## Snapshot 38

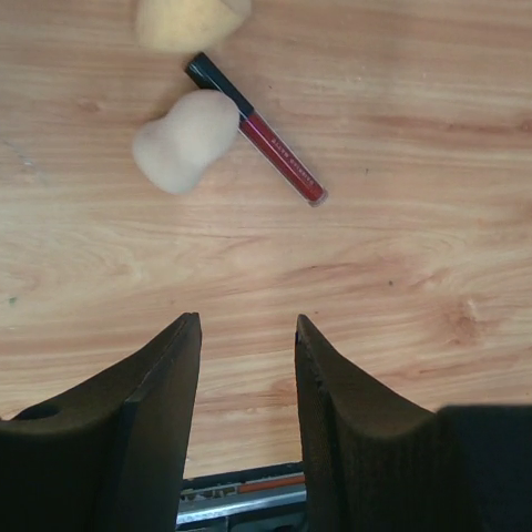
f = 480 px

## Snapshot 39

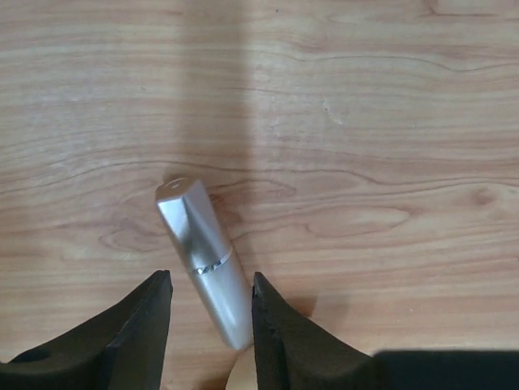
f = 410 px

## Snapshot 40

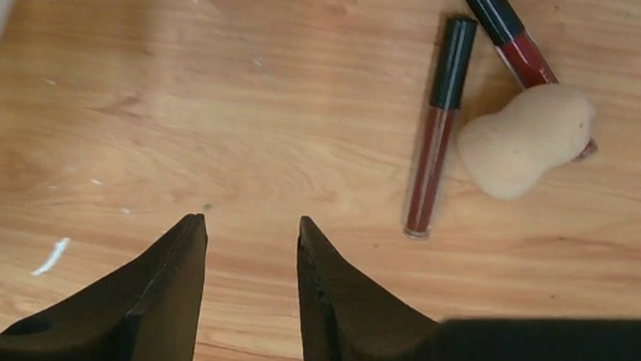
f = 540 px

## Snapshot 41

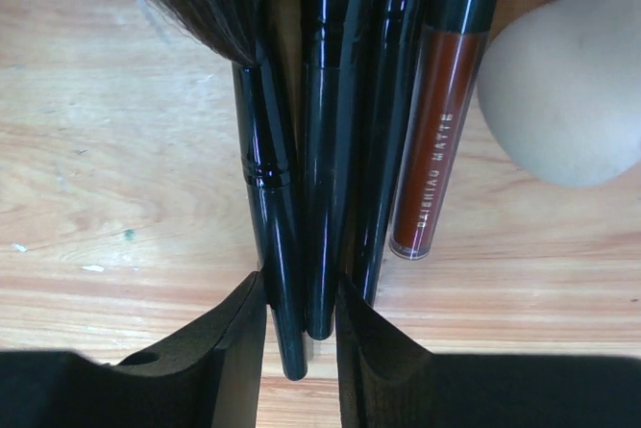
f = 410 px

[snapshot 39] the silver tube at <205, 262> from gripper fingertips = 0.006 m
